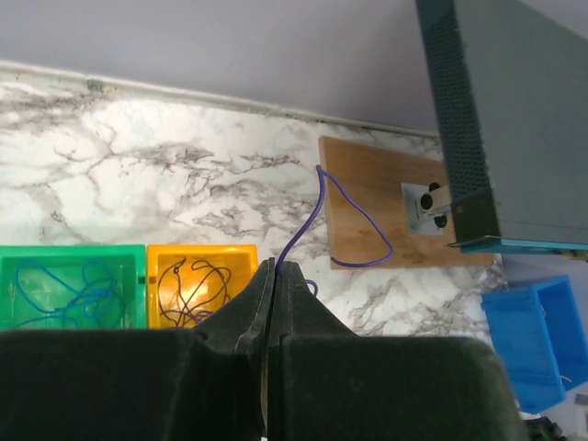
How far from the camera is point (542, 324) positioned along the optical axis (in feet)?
2.124

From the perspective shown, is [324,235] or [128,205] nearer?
[128,205]

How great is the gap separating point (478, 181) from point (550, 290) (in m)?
0.613

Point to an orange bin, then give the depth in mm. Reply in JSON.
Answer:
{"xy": [197, 280], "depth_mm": 443}

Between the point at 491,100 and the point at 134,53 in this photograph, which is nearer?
the point at 491,100

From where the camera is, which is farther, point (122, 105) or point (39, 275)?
point (122, 105)

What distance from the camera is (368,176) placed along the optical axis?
24.86 inches

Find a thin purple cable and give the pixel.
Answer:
(366,213)

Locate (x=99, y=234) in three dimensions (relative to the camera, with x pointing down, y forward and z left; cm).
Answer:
(1.1, 40.1, 22.1)

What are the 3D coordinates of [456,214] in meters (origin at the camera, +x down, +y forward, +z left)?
(-0.009, 0.322, -0.144)

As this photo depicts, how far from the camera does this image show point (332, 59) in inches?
19.20

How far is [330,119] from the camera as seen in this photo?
634 mm

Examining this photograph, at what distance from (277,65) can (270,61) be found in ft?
0.047

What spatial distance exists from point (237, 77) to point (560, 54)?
1.317 feet

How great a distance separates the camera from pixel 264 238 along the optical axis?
51.1cm

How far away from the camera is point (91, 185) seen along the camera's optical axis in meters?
0.408

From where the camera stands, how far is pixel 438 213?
636mm

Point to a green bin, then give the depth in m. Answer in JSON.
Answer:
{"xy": [64, 289], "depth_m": 0.369}

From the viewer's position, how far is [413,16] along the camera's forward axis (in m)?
0.428

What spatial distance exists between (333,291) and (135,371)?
0.535 m
